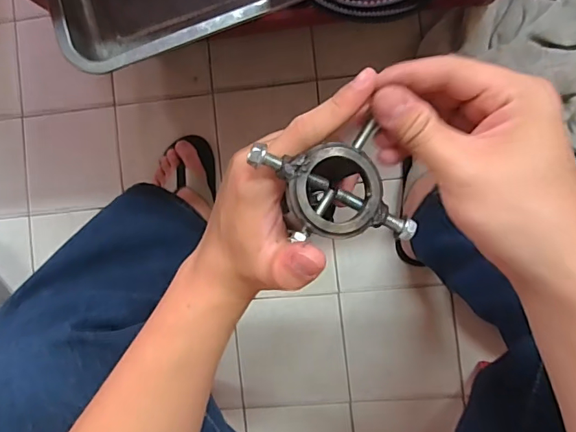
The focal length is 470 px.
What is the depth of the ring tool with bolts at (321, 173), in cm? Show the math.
Edges: (247, 155), (415, 233)
True span: about 9.8 cm
Span in the image = sqrt((415 - 247)^2 + (233 - 155)^2) = 185 px
Depth = focal length * true span / span in the image = 470 * 9.8 / 185 = 24.9 cm
